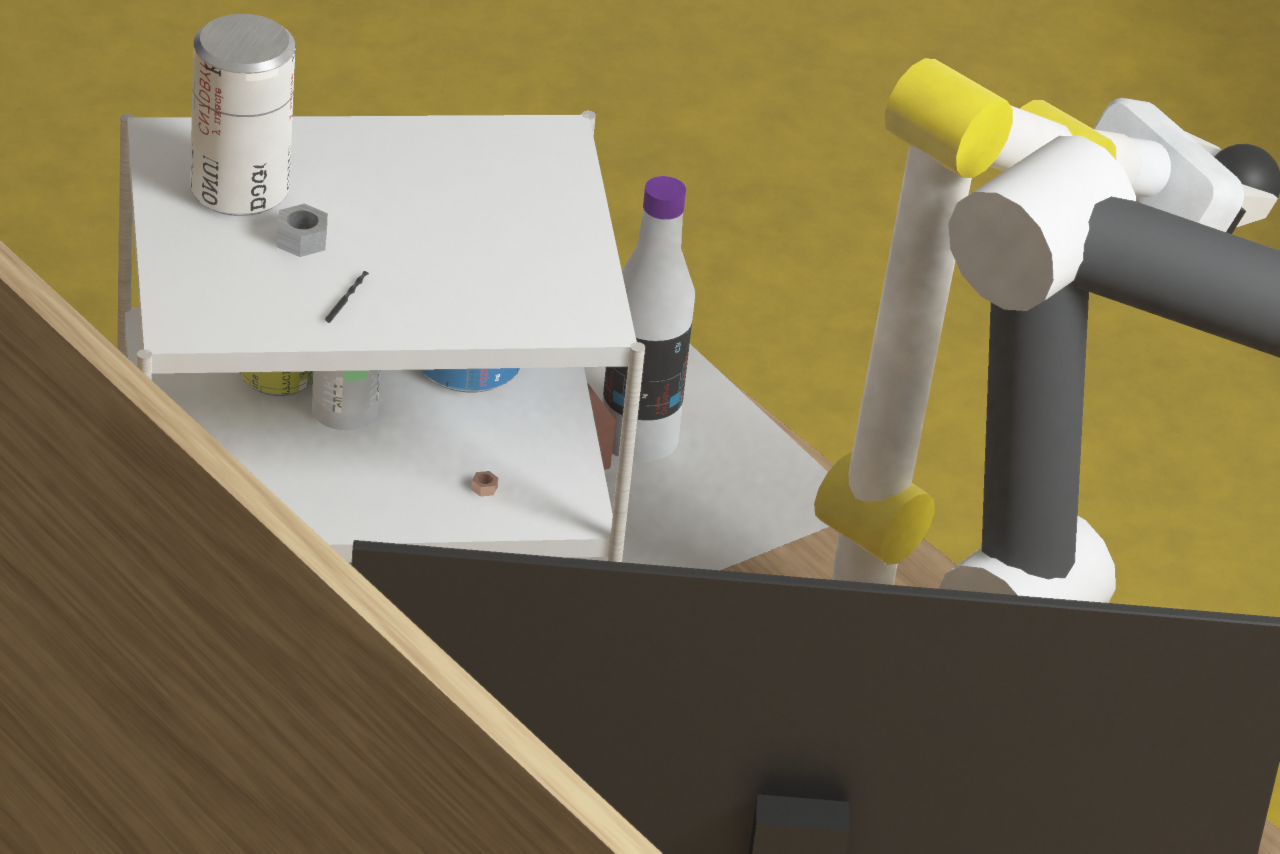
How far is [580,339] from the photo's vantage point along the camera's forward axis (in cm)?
287.1

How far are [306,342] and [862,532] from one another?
44.6 centimetres

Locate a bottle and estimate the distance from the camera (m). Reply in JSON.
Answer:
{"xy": [656, 324], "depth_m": 3.239}

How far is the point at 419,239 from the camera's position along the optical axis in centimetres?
294.0

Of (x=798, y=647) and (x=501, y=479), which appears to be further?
(x=501, y=479)

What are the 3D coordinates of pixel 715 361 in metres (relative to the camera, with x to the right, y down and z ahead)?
(0.079, -0.068, 4.625)

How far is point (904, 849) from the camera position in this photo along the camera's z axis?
267.0 centimetres

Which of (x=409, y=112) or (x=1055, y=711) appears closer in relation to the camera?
(x=1055, y=711)

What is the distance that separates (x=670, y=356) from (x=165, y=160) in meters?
0.458

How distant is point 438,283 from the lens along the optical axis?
290.5cm

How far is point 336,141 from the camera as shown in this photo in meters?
3.019

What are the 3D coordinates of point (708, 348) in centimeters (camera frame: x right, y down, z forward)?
(7.2, -8.2, 464.1)

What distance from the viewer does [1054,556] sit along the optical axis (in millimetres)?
2923

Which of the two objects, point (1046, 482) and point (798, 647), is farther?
point (1046, 482)

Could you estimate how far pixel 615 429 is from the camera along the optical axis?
331.0 centimetres

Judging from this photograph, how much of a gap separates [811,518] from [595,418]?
176 mm

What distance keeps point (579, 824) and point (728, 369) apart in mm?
2344

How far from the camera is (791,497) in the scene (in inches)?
130.04
